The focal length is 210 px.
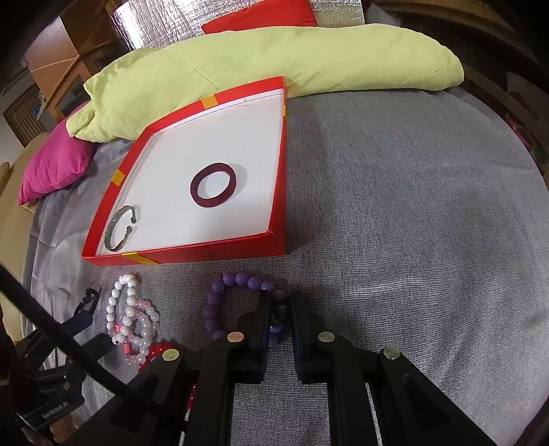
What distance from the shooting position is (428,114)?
0.187 metres

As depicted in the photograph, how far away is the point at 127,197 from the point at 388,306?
0.323 metres

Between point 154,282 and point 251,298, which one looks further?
point 154,282

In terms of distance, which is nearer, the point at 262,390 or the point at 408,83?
the point at 262,390

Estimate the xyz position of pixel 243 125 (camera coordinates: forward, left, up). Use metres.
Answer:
(0.230, 0.043, 0.145)

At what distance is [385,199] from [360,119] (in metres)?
0.122

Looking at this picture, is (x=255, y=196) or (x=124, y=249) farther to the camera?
(x=124, y=249)

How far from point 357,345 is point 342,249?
0.201 ft

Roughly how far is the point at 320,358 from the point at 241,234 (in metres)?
0.106

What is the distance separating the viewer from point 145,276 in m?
0.166

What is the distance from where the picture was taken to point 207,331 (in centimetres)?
12.5

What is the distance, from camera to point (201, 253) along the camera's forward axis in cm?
13.9

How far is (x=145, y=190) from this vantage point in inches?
8.90

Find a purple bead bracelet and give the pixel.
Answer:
(219, 302)

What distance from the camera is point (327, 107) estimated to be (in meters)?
0.223

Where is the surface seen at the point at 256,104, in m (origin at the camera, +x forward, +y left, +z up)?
(0.251, 0.031, 0.194)

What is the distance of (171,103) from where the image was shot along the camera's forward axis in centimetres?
27.2

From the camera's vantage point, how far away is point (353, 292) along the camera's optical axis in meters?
0.119
